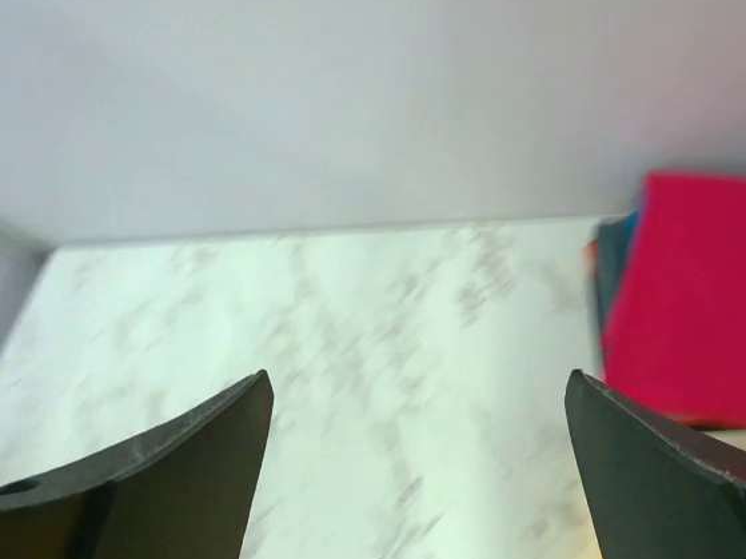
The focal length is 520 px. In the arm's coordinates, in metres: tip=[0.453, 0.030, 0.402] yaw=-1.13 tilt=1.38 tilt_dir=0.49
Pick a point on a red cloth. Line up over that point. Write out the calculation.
Red cloth: pixel (730, 328)
Where the gripper would land: (534, 536)
Offset right in the image ≈ 0.188 m
Offset up in the image ≈ 0.147 m
Image right, in the arm's axes = (cos(yaw), sin(yaw)) = (cos(-1.13), sin(-1.13)) = (0.427, -0.904)
Image up, in the arm's axes = (-sin(yaw), cos(yaw)) = (0.904, 0.427)
Move = offset right * image right + offset up * image up = 0.188 * (0.427, -0.904) + 0.147 * (0.904, 0.427) = (0.213, -0.107) m
New position = tip + move = (0.453, 0.030) + (0.213, -0.107) = (0.666, -0.077) m
Distance to move = sqrt(0.213^2 + (-0.107)^2) = 0.238 m
Already lined up (within 0.02 m)? 0.238 >= 0.02, so no
